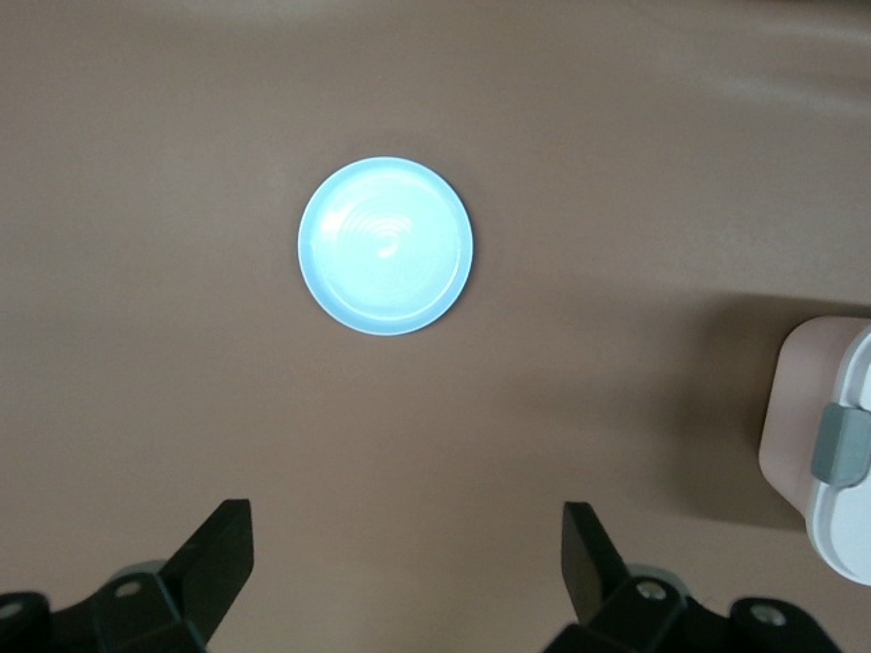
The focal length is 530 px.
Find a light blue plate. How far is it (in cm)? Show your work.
Location: (385, 231)
Endpoints: (385, 158), (385, 335)
Size in pixels = 335 - 158 = 177 px
Real size: about 18.6 cm
Depth = focal length * real size / size in pixels = 530 * 18.6 / 177 = 55.7 cm
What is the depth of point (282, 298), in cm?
58.8
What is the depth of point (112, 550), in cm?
64.5
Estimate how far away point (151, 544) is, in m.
0.640
